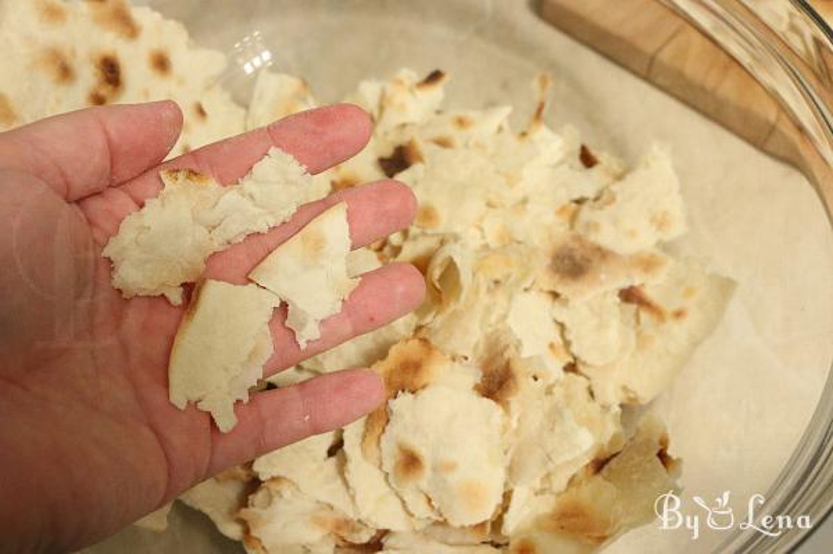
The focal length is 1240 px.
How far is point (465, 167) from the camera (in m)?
0.417
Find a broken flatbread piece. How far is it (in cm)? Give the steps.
Location: (203, 224)
Edges: (114, 271), (303, 168)
Size in the image = sqrt((303 - 114)**2 + (271 - 168)**2) = 215 px
True size ~ 6.2 cm
Distance = focal length * true size / size in the image = 1240 * 6.2 / 215 = 35.8 cm
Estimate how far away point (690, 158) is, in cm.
43.7
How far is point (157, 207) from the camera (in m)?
0.355
